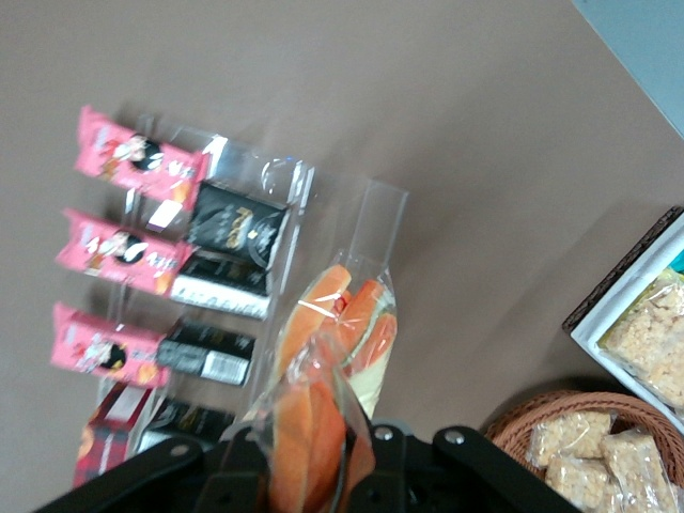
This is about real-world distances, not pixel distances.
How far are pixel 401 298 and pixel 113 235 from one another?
12.13 inches

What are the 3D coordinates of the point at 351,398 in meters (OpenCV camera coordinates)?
(0.001, 0.043, 0.124)

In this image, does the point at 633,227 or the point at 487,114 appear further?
the point at 633,227

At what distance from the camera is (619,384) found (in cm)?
54.7

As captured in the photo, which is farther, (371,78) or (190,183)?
(371,78)

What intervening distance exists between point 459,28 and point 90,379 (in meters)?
0.56

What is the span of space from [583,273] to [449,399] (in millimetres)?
229

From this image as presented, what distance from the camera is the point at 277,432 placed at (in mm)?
113

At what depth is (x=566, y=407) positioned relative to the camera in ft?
1.59

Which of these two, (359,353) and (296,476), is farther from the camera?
(359,353)

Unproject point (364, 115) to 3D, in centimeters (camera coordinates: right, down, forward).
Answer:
(1.9, -14.9, 43.5)

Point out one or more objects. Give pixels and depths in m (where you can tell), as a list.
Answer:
- acrylic display shelf [353, 230]
- sandwich [326, 369]: 0.124 m

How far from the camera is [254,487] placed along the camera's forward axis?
0.267 feet

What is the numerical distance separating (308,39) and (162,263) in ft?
0.86

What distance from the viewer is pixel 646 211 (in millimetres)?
491

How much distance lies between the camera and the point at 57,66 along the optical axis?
39.5 centimetres

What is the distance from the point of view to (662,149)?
475mm

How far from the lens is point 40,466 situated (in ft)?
1.63
